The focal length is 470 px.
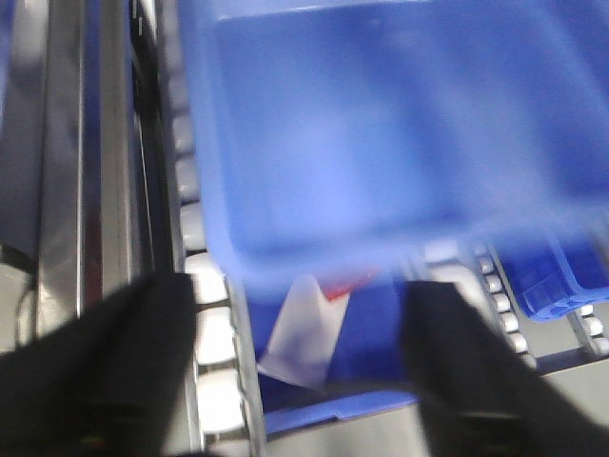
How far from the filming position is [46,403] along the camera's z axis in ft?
0.214

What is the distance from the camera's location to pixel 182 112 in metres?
0.364

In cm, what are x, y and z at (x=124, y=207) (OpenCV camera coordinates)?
(-11.2, 0.0, 31.1)

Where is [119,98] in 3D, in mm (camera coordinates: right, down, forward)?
(-129, -81, 351)

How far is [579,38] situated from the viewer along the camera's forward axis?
38.0cm

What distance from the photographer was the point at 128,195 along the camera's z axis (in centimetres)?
31.7

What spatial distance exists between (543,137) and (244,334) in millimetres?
263

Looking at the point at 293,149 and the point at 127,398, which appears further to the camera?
the point at 293,149

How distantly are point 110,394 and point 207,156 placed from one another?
187 millimetres

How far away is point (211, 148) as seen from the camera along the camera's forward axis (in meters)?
0.256

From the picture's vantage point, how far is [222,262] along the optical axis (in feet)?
0.749

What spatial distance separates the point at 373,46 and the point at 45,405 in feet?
1.225

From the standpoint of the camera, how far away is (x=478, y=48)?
0.394 metres

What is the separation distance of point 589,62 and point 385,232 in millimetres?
225

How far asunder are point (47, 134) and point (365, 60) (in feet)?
0.799

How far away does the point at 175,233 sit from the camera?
332 mm

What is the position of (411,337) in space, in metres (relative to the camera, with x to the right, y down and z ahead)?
(0.025, 0.028, 0.101)

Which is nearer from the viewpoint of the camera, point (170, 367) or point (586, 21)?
point (170, 367)

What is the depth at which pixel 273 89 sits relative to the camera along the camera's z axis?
361 mm

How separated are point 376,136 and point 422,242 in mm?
121

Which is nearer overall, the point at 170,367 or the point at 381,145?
the point at 170,367
